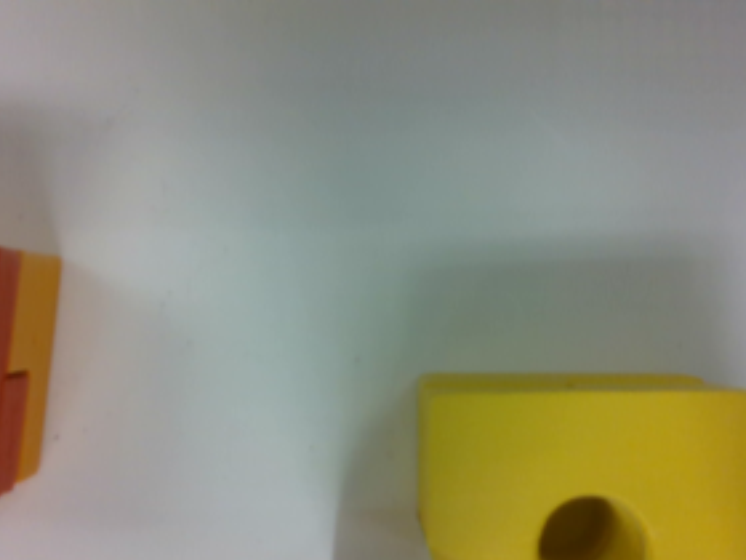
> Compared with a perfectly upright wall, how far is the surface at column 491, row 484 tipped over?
84°
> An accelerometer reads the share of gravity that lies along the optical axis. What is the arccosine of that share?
4°
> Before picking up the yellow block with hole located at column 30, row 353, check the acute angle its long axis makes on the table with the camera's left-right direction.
83°
